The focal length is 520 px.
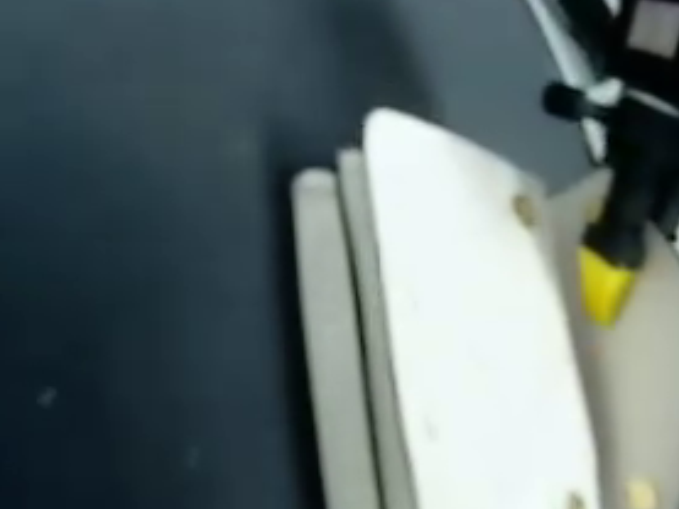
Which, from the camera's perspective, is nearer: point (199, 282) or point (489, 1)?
point (199, 282)

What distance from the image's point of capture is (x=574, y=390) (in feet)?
0.757

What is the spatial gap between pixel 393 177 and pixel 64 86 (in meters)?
0.136

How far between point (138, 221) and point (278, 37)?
0.143 m

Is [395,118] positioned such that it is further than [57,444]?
Yes

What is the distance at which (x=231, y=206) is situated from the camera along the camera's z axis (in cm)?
21.6

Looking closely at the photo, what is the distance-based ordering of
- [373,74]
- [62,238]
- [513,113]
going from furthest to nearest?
[513,113], [373,74], [62,238]

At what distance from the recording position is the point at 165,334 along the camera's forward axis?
178 millimetres

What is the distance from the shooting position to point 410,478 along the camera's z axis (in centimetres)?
15.7

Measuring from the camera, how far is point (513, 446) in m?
0.190

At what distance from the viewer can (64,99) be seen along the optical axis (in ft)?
0.591

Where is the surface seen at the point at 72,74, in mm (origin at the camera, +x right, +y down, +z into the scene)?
(-108, -78, 185)

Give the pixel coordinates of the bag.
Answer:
[452, 343]

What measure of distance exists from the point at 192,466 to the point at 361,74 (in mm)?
242

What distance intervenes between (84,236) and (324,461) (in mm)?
123

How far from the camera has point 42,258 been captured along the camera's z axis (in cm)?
15.7

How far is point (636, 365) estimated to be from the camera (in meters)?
0.217

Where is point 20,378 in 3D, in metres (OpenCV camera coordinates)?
(-0.102, 0.035, 0.139)
